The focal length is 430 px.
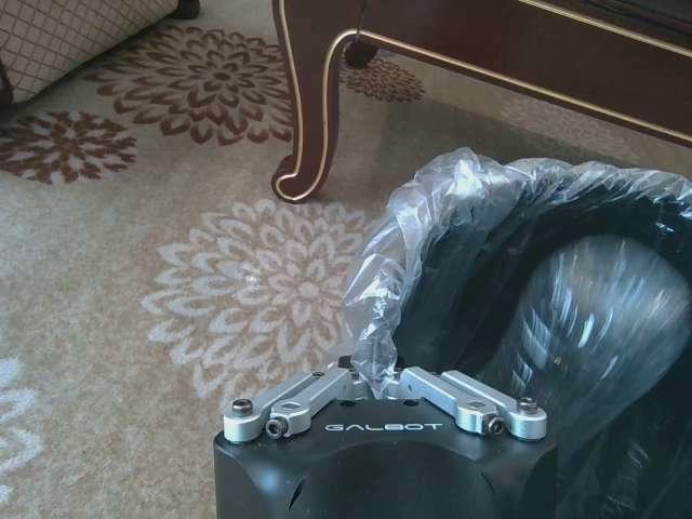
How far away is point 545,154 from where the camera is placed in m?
1.171

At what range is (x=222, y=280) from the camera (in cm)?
62.3

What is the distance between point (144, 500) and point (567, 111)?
157.8 cm

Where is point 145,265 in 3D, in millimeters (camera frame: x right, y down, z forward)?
(-292, -2, 610)

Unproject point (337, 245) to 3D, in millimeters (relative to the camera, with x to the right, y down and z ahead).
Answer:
(-19, -35, 730)

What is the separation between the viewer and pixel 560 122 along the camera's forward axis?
135.7 cm

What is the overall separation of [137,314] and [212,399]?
0.157 metres

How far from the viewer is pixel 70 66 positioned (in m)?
0.804

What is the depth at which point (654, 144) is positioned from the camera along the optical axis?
55.70 inches

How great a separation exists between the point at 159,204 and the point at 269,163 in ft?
0.772

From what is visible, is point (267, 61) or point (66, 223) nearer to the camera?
point (66, 223)

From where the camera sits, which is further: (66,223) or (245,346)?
(66,223)

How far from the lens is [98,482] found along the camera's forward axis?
42.0cm

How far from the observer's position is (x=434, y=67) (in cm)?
140.8

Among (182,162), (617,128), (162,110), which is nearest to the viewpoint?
(182,162)

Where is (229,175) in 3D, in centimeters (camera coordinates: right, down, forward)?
(-22.0, -16.8, 78.7)

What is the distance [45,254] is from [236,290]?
0.261 metres

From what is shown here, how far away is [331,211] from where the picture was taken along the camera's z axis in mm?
789

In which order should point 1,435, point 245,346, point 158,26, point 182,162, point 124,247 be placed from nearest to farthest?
point 1,435 < point 245,346 < point 124,247 < point 182,162 < point 158,26

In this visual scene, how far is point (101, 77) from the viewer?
35.57 inches

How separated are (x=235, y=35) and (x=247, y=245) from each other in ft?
2.755

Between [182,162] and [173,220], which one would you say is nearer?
[173,220]

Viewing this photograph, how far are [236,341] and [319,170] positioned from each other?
1.062 ft
